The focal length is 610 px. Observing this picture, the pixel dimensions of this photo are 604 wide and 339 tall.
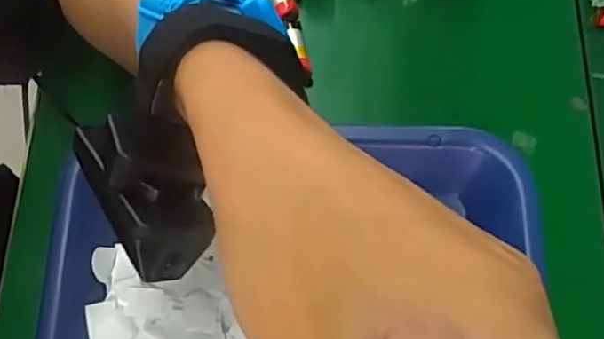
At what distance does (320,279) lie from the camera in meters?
0.144

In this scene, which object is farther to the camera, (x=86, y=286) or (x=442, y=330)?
(x=86, y=286)

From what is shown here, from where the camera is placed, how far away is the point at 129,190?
213mm

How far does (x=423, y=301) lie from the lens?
13.6 centimetres

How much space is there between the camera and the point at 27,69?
1.221ft

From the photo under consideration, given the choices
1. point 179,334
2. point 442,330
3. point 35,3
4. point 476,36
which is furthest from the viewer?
point 476,36

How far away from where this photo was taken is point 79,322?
0.313 metres

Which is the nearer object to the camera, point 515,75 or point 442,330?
point 442,330

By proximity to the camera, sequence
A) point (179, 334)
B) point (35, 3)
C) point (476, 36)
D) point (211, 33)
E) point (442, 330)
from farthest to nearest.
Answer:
1. point (476, 36)
2. point (35, 3)
3. point (179, 334)
4. point (211, 33)
5. point (442, 330)

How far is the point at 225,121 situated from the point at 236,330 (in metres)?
0.176

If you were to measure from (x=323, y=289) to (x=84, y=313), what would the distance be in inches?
8.34

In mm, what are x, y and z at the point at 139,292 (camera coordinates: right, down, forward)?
(-87, 65, 322)

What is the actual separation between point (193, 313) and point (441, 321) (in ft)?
0.683

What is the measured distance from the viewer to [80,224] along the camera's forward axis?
1.058 ft

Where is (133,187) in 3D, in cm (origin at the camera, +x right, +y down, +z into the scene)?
(-5.9, 0.6, 21.3)

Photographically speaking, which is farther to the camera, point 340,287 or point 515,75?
point 515,75

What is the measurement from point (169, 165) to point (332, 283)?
0.094 metres

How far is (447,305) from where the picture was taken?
0.441ft

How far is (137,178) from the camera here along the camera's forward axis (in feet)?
0.694

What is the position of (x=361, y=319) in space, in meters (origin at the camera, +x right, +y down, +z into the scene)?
(0.014, 0.035, 0.141)

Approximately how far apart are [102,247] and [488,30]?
0.982 feet

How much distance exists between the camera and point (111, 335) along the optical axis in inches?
12.34

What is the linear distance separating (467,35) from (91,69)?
25.9 cm
